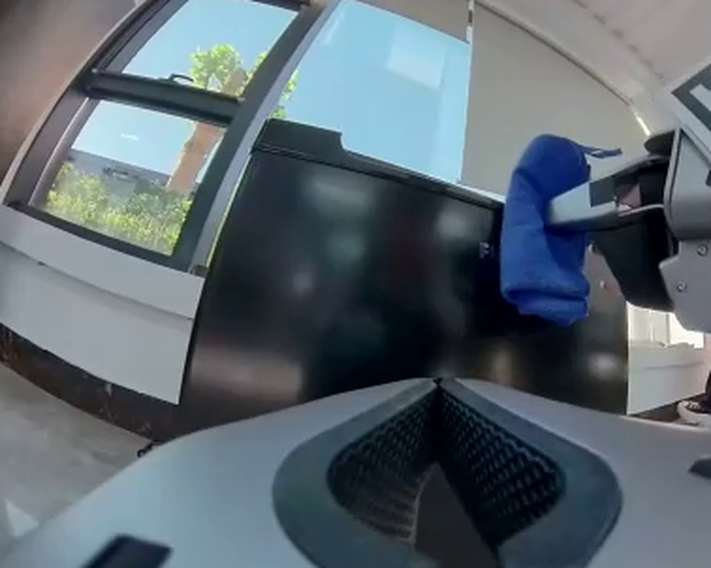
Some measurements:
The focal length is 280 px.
Relative to the camera, the point at (286, 331) sits at a depth of 183 mm.
Relative to the camera, the point at (371, 356) sits at a depth of 186 mm.
Relative to the camera, the point at (399, 140) sits at a depth of 1168 mm.
